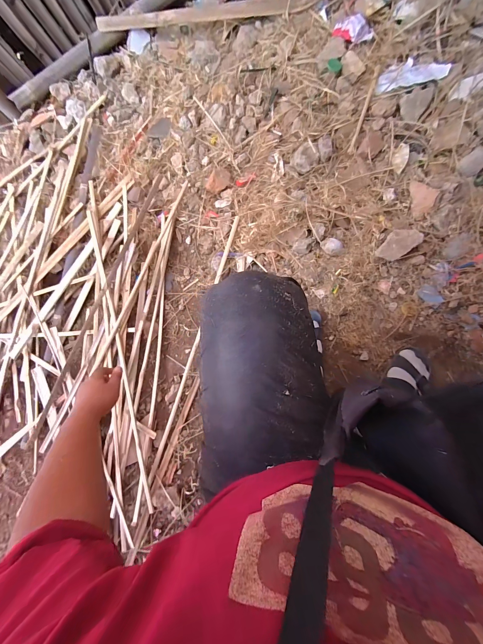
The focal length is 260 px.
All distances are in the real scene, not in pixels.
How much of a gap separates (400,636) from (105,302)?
83.1 centimetres

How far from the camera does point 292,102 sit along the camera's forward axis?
79.6 centimetres

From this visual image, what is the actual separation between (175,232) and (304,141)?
47.1 cm

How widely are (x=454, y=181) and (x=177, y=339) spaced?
854mm

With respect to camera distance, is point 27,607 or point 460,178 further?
point 460,178

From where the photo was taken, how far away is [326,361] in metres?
0.740

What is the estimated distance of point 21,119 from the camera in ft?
2.896

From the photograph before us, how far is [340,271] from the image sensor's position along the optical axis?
2.382 feet

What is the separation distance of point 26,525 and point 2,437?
28.57 inches

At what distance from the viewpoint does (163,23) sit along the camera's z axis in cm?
83.6

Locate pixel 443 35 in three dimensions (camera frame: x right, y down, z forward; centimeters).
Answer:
(57.2, -81.2, 74.8)

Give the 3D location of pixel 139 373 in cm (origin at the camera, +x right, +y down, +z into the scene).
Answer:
(-30.7, 15.5, 79.2)

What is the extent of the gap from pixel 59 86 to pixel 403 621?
139.2 cm

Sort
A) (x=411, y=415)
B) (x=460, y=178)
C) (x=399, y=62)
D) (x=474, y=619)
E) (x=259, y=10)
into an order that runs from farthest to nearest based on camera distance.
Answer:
(x=259, y=10)
(x=399, y=62)
(x=460, y=178)
(x=411, y=415)
(x=474, y=619)

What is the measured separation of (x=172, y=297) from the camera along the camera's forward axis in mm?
829

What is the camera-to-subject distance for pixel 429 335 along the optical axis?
696mm

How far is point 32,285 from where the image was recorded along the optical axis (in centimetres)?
83.1

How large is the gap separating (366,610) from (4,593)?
0.993 feet

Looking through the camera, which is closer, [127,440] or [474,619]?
[474,619]

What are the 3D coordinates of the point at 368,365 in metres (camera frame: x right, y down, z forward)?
(0.349, 0.119, 0.726)

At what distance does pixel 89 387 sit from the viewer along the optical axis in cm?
53.5

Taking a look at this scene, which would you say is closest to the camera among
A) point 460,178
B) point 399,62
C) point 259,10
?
point 460,178
